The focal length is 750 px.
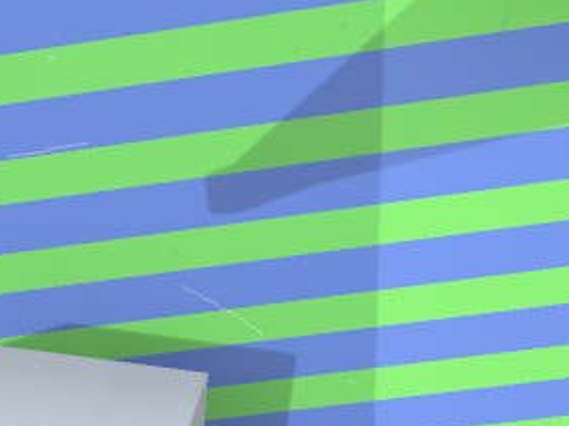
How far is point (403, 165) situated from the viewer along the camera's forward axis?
0.15 m

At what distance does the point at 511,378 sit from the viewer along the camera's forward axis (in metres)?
0.16

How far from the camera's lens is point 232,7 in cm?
14.1

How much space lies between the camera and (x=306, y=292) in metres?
0.16

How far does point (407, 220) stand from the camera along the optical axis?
15.1 cm

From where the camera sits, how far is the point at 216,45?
0.14 metres

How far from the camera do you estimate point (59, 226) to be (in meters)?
0.16
